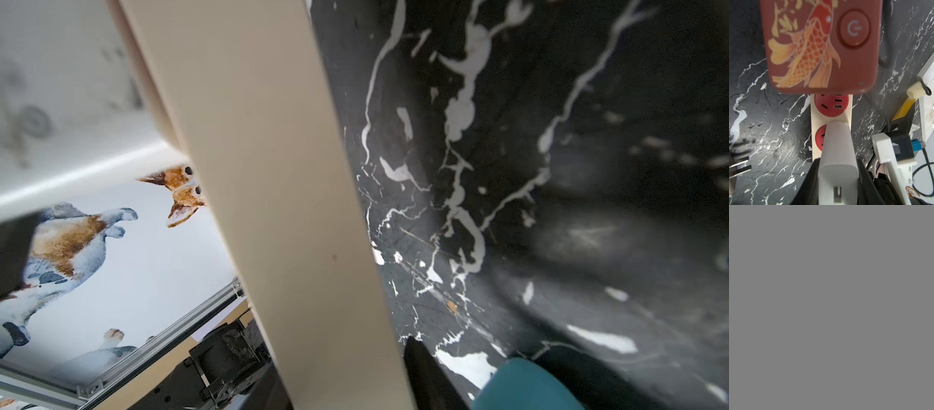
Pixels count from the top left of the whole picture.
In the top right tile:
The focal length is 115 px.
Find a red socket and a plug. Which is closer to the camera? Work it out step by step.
Red socket: at (819, 140), depth ≈ 12.9 cm
Plug: at (838, 150), depth ≈ 8.1 cm
Compare the depths: 8.1 < 12.9
Closer: plug
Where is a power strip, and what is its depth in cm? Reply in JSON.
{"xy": [831, 111], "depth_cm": 12.3}
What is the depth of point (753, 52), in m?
0.11
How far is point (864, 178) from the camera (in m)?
0.07
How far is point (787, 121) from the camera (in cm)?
15.1
